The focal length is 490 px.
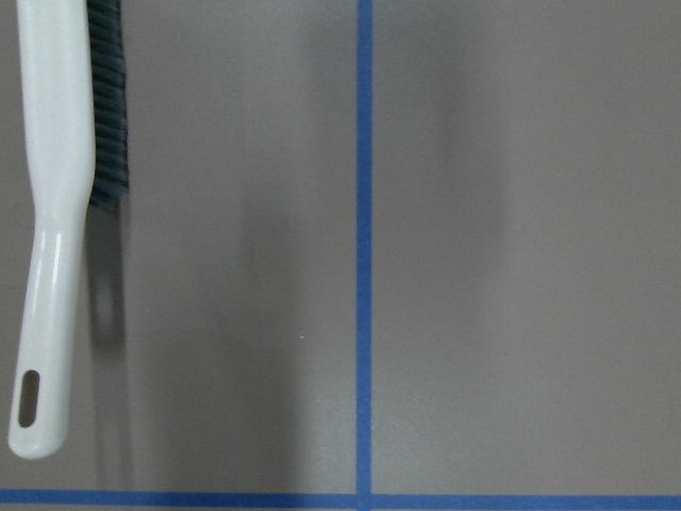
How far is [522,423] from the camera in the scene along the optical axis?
0.32 metres

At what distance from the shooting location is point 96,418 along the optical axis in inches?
12.92

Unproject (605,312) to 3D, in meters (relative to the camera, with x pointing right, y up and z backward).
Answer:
(0.168, -0.037, -0.313)

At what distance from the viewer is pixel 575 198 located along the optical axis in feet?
1.03

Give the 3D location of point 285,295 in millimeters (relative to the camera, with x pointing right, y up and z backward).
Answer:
(-37, -27, -322)

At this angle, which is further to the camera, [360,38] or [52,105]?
[360,38]

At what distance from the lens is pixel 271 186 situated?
321mm

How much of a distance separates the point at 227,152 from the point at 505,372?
9.04 inches

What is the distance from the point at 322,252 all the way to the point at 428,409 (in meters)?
0.12

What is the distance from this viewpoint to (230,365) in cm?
32.4

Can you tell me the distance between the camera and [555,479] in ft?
1.04

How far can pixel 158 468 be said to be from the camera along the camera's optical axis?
0.33m

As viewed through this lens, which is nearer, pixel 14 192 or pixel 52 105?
pixel 52 105

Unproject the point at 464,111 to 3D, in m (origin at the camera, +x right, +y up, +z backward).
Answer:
(0.078, 0.091, -0.314)

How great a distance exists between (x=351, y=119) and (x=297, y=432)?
0.21 m

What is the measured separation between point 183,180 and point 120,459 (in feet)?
0.62

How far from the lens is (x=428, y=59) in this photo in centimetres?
31.5

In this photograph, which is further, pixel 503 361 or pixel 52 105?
pixel 503 361

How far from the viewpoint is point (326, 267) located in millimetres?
320

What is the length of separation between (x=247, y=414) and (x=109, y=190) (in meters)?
0.17

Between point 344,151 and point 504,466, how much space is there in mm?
229
